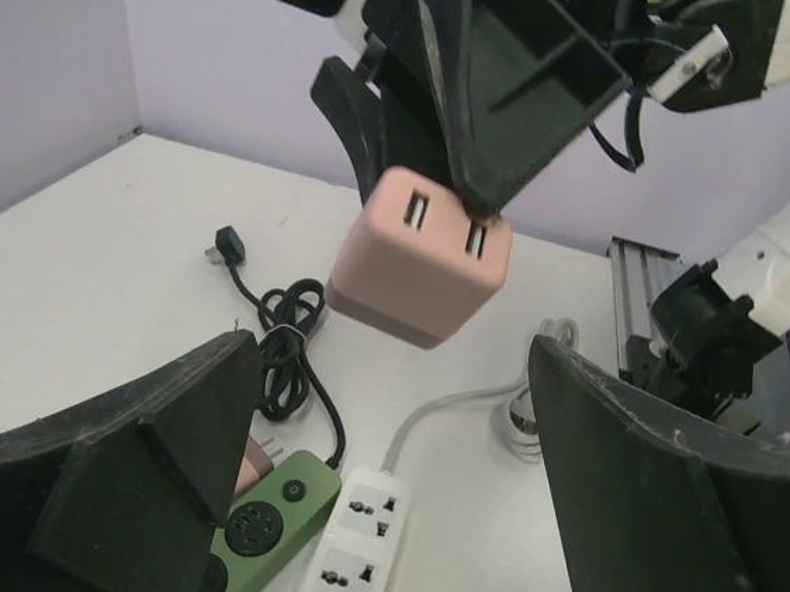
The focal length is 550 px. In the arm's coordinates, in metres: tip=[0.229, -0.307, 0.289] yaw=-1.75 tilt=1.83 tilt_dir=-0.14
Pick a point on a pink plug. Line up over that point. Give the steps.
Pink plug: pixel (421, 269)
Where the gripper would land: below the picture
Gap right in the picture ≈ 0.005 m
Gap up in the picture ≈ 0.007 m
Picture right, in the arm's axes = (cos(yaw), sin(yaw)) = (cos(-1.75), sin(-1.75)) = (-0.178, -0.984)
Picture up, in the arm's axes = (-sin(yaw), cos(yaw)) = (0.984, -0.178)
Move = gap right × picture right + gap up × picture up = 0.005 × (-0.178, -0.984) + 0.007 × (0.984, -0.178) = (0.006, -0.006) m
Target = tip + move = (0.229, -0.307) + (0.006, -0.006) = (0.235, -0.313) m
Distance to move = √(0.006² + (-0.006)²) = 0.008 m
Lined up already (within 0.02 m)? 0.008 < 0.02, so yes
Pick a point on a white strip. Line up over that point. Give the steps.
White strip: pixel (363, 530)
Where the gripper would land: below the picture
Gap right in the picture ≈ 0.009 m
Gap up in the picture ≈ 0.084 m
Picture right, in the arm's axes = (cos(yaw), sin(yaw)) = (cos(-1.75), sin(-1.75)) = (-0.178, -0.984)
Picture up, in the arm's axes = (-sin(yaw), cos(yaw)) = (0.984, -0.178)
Move = gap right × picture right + gap up × picture up = 0.009 × (-0.178, -0.984) + 0.084 × (0.984, -0.178) = (0.081, -0.024) m
Target = tip + move = (0.229, -0.307) + (0.081, -0.024) = (0.310, -0.331) m
Distance to move = √(0.081² + (-0.024)²) = 0.084 m
Lined up already (within 0.02 m)? 0.084 ≥ 0.02, so no
